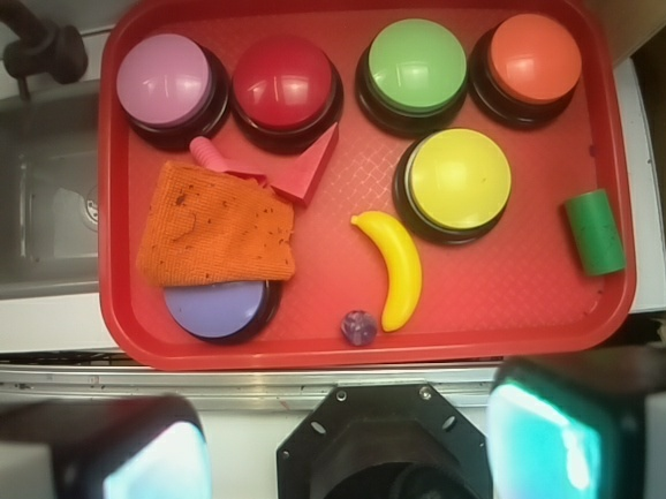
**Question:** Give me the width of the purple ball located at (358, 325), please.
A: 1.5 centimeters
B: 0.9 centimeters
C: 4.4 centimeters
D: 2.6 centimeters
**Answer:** D

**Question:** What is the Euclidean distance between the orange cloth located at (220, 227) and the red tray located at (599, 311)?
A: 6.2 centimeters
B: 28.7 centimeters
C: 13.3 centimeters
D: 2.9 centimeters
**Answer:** B

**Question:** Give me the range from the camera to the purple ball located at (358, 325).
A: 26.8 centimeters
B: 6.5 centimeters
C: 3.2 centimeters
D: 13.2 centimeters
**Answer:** A

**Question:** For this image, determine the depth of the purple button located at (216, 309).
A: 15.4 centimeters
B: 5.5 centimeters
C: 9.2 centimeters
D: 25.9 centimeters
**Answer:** D

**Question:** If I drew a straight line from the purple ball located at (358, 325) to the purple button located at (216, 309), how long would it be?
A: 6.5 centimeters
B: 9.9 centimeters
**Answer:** B

